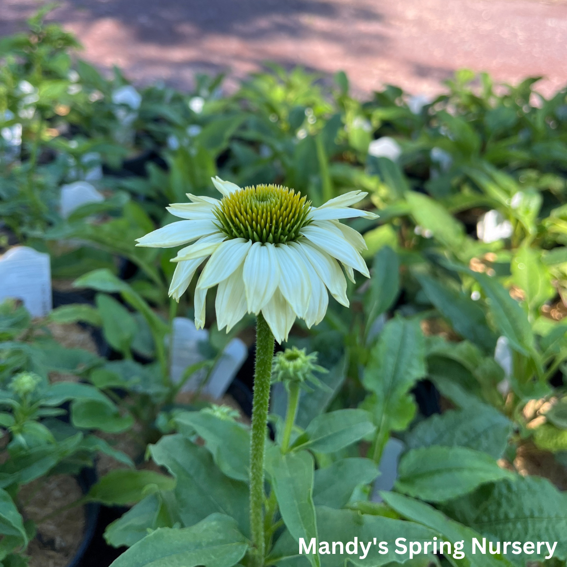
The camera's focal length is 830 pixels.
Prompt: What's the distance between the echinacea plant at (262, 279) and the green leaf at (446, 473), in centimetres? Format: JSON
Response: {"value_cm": 17.2}

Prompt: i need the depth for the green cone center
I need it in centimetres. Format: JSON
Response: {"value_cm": 29.4}

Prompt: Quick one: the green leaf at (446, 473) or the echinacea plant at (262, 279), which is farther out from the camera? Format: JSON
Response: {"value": "green leaf"}

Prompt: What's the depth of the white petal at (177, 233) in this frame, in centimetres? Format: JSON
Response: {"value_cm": 29.8}

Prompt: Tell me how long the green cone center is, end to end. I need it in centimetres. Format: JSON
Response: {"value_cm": 3.3}

